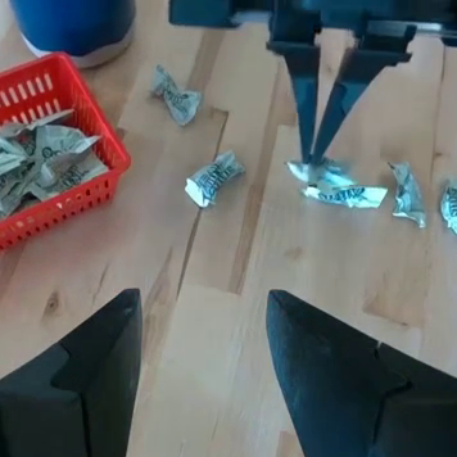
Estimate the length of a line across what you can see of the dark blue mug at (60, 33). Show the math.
Actual span: about 9.1 cm
Opposite edges: (22, 33), (131, 33)
Apparent span = 131 - 22 = 109 px
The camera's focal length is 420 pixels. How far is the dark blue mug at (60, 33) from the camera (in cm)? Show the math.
Distance = focal length * actual span / apparent span = 420 * 9.1 / 109 = 35.1 cm
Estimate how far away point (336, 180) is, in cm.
32.6
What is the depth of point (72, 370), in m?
0.064
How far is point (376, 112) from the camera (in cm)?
36.2
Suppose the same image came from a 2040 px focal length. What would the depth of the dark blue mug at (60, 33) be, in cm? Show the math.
Distance = focal length * actual span / apparent span = 2040 * 9.1 / 109 = 170.3 cm
